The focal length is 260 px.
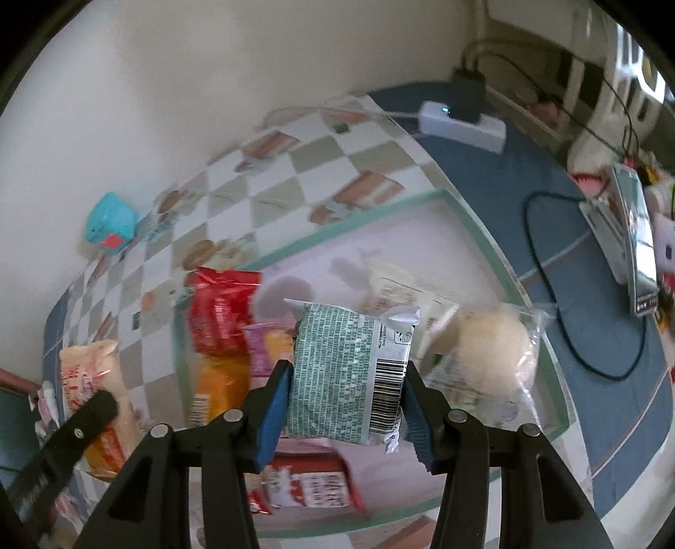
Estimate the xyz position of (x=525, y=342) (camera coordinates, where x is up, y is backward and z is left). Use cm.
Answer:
(-2.7, -12.5, -10.9)

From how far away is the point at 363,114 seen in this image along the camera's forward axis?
0.317 metres

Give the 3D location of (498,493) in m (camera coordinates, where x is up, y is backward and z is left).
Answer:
(-0.158, -0.135, -0.126)

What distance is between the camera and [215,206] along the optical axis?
1.018ft

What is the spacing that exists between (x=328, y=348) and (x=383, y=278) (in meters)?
0.069

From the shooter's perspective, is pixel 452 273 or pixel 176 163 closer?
pixel 452 273

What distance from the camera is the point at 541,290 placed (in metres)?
0.186

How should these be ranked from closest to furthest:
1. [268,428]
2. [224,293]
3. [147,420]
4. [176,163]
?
[268,428] < [224,293] < [147,420] < [176,163]

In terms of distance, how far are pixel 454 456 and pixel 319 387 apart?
6.4 centimetres

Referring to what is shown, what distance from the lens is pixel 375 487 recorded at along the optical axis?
0.525 ft

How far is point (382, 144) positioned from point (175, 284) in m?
0.314

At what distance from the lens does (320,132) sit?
31.9 cm

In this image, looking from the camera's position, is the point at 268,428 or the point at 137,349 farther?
the point at 137,349

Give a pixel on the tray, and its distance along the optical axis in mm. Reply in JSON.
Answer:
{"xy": [485, 237], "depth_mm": 184}

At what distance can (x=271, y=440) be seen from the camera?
8.0 cm

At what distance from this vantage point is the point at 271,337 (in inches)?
7.18

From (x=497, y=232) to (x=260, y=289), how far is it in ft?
0.783

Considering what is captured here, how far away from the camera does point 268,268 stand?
0.765 ft
